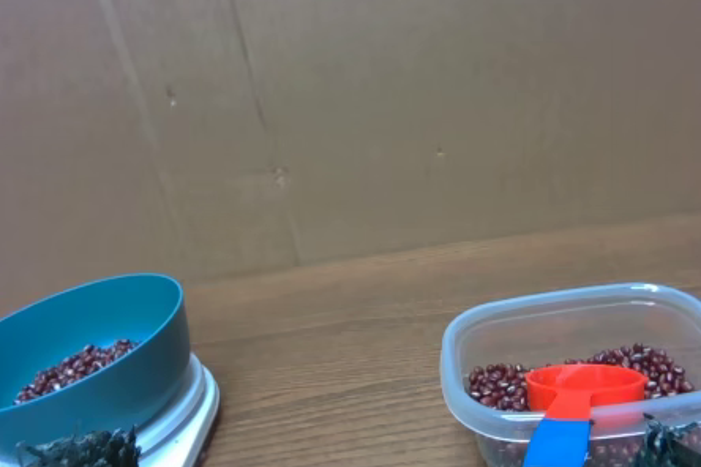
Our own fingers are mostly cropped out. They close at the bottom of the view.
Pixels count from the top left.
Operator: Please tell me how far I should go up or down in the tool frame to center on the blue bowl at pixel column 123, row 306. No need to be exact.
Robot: down: 5 inches
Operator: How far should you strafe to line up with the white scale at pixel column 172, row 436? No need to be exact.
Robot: left: 6 inches
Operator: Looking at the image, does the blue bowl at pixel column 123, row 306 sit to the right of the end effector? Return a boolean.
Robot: false
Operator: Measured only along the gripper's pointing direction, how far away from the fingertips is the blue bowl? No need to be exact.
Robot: about 12 inches
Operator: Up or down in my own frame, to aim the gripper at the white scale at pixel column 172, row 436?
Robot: down
